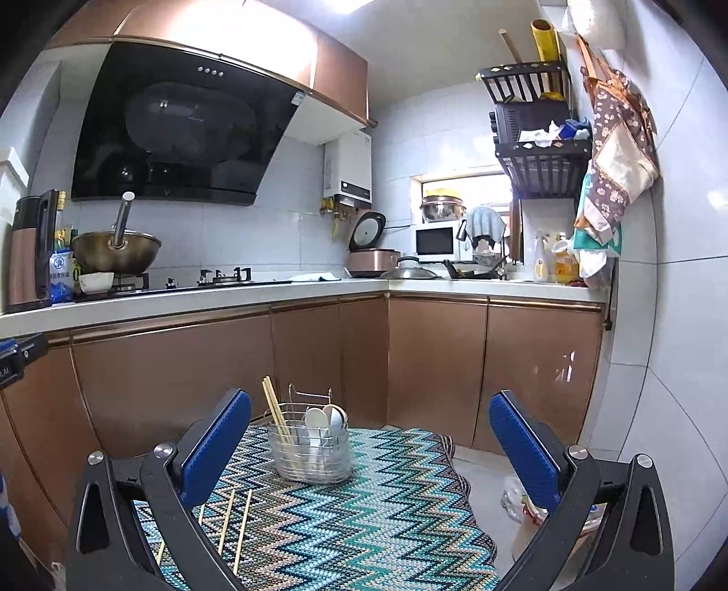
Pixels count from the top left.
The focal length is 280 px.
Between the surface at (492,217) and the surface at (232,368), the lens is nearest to the surface at (232,368).
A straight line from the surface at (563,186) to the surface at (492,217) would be 16.7 in long.
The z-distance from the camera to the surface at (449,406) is 44.4 in.
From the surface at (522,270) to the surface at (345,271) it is 43.3 in.
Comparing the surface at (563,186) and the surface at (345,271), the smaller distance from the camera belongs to the surface at (563,186).
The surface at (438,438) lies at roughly 22.8 in from the camera.
